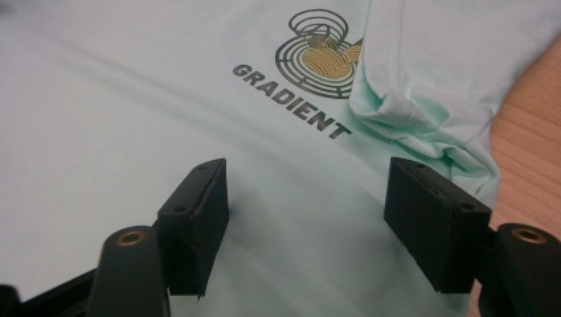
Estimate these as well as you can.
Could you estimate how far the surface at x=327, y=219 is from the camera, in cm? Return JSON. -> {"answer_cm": 10.6}
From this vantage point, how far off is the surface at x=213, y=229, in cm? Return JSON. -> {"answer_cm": 7.7}
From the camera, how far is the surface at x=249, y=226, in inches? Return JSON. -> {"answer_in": 3.6}
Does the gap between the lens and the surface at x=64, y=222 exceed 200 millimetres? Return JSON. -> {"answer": false}
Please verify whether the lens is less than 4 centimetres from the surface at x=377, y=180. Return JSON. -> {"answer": false}
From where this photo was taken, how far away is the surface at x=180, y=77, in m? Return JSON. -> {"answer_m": 0.145}
